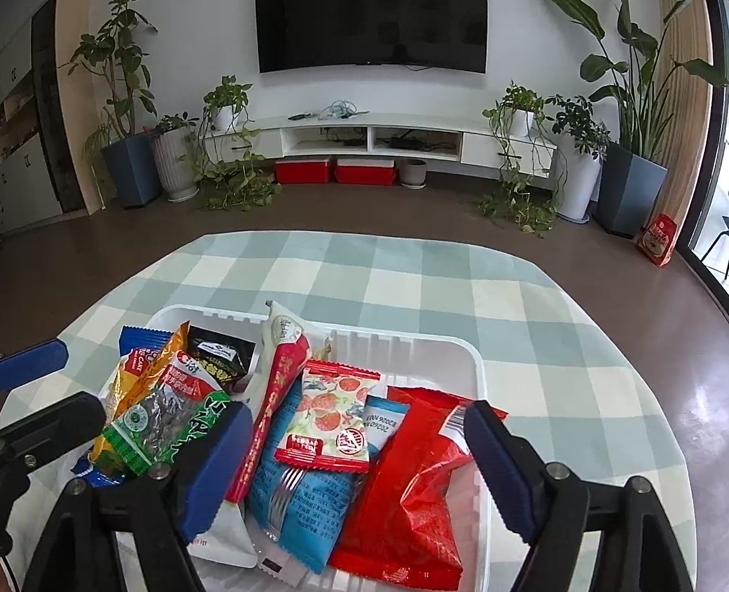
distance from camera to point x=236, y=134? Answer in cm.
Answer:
168.4 cm
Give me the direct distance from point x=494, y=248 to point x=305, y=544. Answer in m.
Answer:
1.425 m
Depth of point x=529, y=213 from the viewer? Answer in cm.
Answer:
153.9 cm
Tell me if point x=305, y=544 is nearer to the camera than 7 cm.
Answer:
no
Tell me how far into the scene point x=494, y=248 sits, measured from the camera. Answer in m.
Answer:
1.361 m
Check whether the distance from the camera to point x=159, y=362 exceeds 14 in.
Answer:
no
